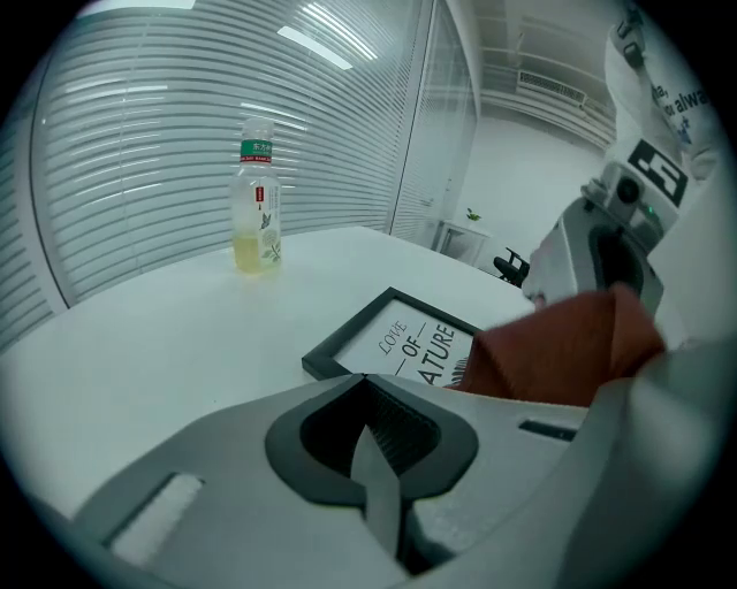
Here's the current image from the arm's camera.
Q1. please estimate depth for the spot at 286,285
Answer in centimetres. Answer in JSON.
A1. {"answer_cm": 22.7}

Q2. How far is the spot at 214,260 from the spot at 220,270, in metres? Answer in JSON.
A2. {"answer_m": 0.056}

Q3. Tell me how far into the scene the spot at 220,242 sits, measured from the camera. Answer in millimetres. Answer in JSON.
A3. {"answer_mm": 293}

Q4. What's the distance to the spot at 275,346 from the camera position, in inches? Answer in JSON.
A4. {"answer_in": 5.6}

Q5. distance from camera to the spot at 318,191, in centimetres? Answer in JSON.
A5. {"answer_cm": 46.2}

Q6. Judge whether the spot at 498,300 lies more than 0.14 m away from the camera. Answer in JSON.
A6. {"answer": true}

